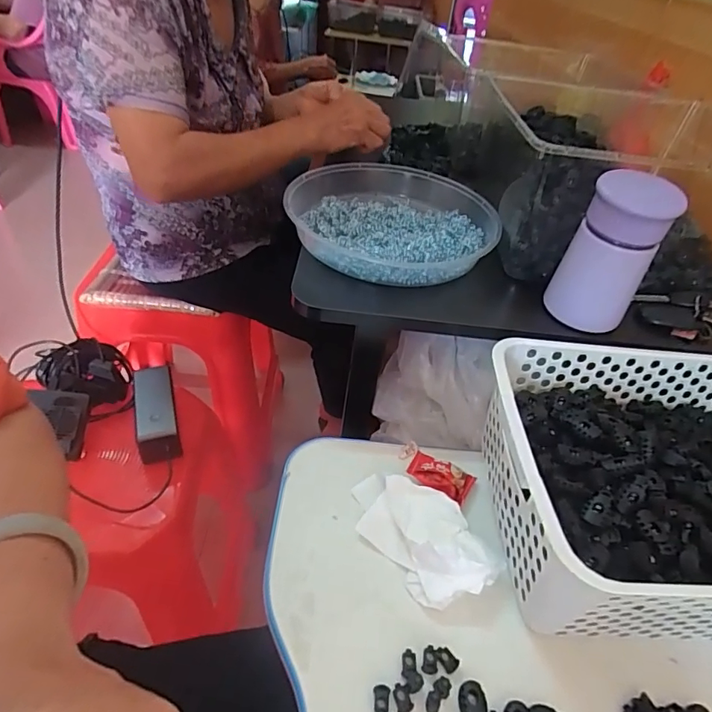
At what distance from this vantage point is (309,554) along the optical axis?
37.4 centimetres

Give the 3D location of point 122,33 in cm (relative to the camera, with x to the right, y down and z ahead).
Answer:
(-28.1, -38.7, 56.7)

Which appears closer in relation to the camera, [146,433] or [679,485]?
[679,485]

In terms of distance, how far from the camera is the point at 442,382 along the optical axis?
0.484 metres

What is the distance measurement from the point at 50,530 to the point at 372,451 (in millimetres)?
269

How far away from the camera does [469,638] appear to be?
34.0cm

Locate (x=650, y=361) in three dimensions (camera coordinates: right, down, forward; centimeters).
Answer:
(26.2, 0.4, 42.8)

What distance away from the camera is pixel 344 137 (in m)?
0.660

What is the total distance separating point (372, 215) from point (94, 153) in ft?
1.526

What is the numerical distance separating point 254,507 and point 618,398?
833 millimetres

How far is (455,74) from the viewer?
184.6 cm

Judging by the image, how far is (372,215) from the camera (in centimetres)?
58.1

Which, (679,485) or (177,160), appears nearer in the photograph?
(679,485)

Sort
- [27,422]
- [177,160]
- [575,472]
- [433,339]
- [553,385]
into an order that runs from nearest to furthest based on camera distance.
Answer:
1. [27,422]
2. [575,472]
3. [553,385]
4. [433,339]
5. [177,160]

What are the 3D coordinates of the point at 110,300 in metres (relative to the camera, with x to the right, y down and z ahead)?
(-0.431, -0.099, 0.852)

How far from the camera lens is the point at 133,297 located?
850 millimetres

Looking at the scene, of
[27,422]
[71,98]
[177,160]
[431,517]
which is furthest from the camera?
[71,98]

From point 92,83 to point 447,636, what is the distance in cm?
70.5

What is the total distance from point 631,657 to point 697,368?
0.250 meters

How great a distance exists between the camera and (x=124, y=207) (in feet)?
2.458

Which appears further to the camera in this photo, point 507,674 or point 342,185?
point 342,185

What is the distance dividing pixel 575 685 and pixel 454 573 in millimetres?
98

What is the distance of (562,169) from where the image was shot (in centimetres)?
54.9
